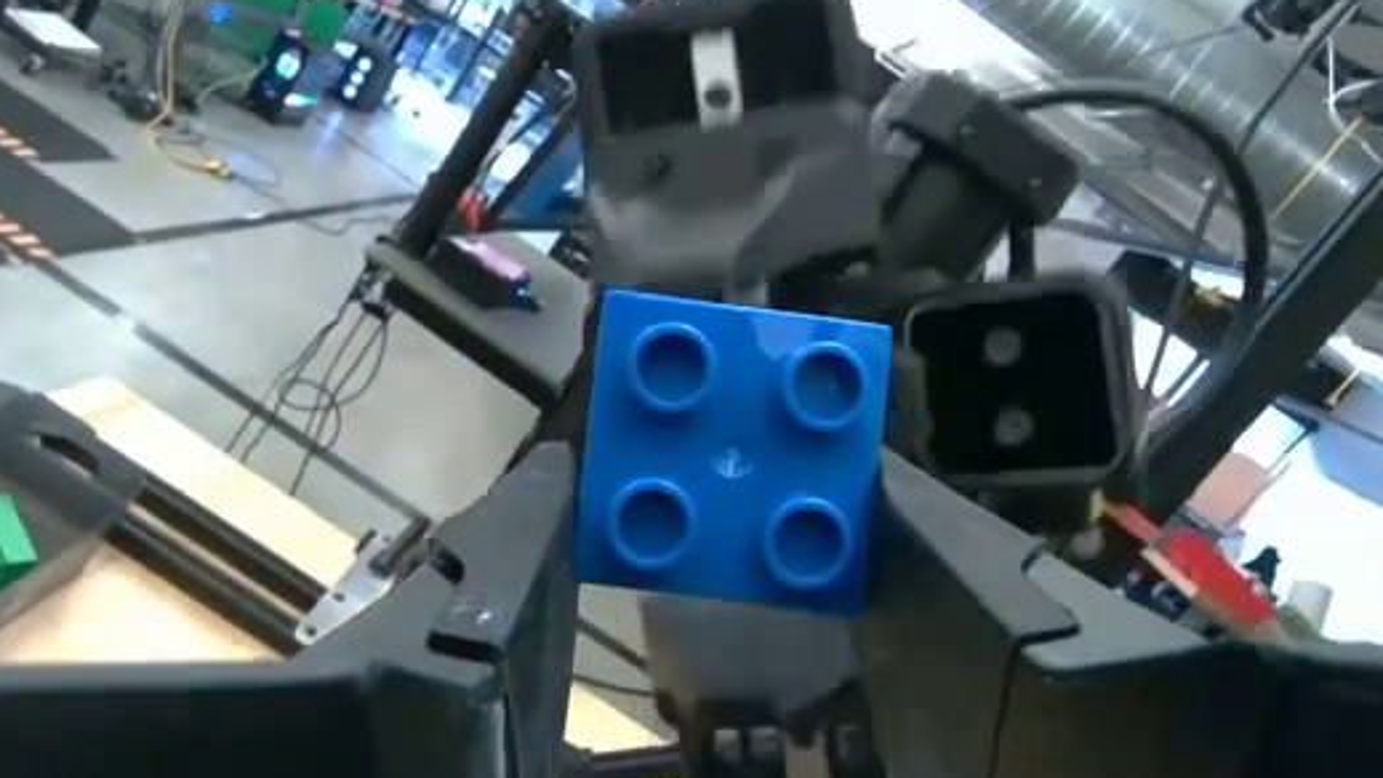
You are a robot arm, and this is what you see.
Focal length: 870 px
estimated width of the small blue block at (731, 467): 3.1 centimeters
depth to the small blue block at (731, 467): 9.3 centimeters
